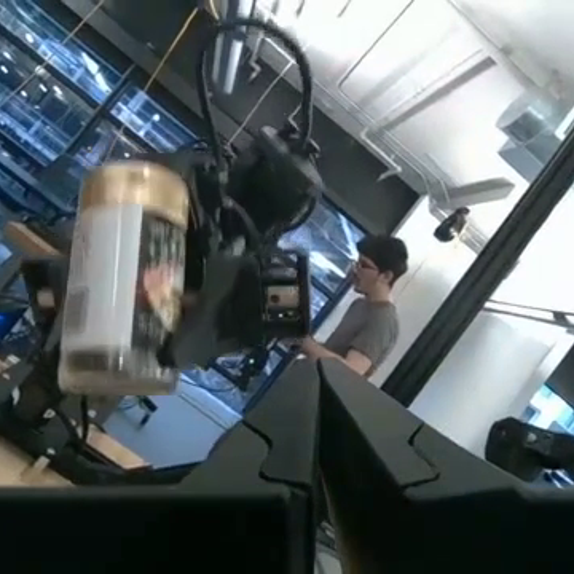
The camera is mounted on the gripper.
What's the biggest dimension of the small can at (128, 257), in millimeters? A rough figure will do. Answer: 116
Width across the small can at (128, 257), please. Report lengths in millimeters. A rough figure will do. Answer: 55
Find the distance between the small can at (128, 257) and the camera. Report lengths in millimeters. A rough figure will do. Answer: 250
